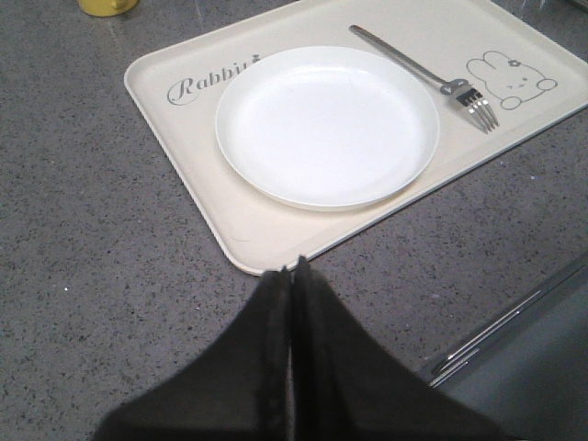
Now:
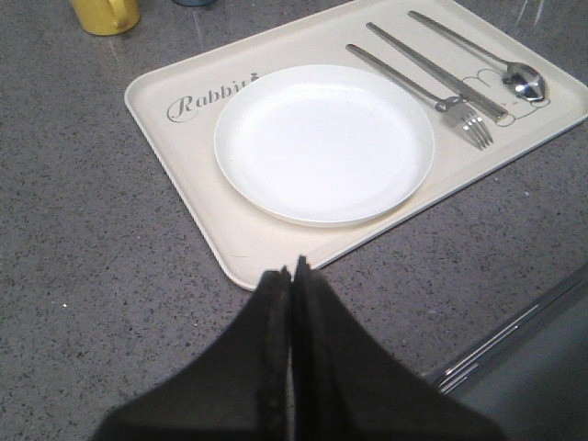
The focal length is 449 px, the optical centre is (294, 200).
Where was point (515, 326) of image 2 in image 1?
[517, 312]
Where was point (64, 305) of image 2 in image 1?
[66, 289]
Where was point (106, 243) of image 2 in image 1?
[107, 226]
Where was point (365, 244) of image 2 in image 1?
[368, 229]
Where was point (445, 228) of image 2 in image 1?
[449, 212]
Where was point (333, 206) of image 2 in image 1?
[335, 190]
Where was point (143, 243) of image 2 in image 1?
[145, 227]
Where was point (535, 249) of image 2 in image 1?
[540, 233]
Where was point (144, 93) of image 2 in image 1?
[144, 75]
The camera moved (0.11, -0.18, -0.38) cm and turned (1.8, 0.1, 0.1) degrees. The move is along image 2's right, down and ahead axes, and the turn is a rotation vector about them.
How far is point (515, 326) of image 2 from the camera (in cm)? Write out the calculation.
Same point in image 1: (517, 312)
Lens distortion: small
Without the rotation = (517, 312) rotated by (-1.8, -0.1, -0.1) degrees = (518, 327)
Shift in x = 518 - 515 = 3 px, too small to triangulate
Depth ≈ 29.7 cm
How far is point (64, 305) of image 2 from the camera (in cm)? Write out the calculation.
Same point in image 1: (66, 289)
Lens distortion: small
Without the rotation = (66, 289) rotated by (-1.8, -0.1, -0.1) degrees = (64, 304)
Shift in y = 304 - 305 = -1 px, too small to triangulate
Depth ≈ 31.0 cm
